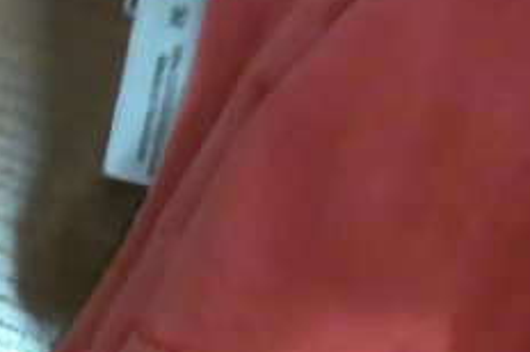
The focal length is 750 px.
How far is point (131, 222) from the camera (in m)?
0.125
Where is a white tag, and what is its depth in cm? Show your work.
Position in the image: (172, 3)
Endpoints: (124, 75), (186, 88)
Size in the image = sqrt((186 - 124)**2 + (88 - 75)**2) = 63 px
Actual size ~ 1.0 cm
Depth = focal length * actual size / size in the image = 750 * 1.0 / 63 = 11.9 cm
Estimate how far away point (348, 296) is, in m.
0.106
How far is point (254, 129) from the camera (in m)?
0.105
